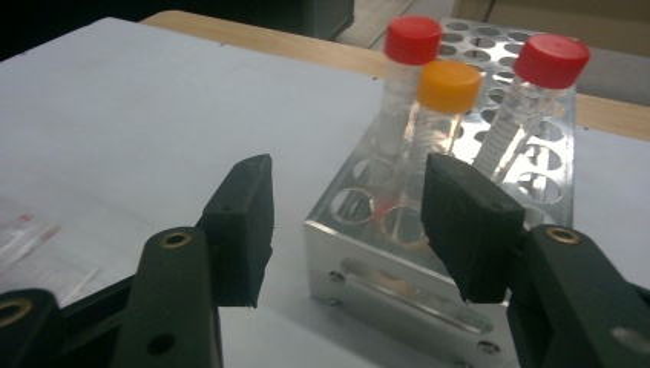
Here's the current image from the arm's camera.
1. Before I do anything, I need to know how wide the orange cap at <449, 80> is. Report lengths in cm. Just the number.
2
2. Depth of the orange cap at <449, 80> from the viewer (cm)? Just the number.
11
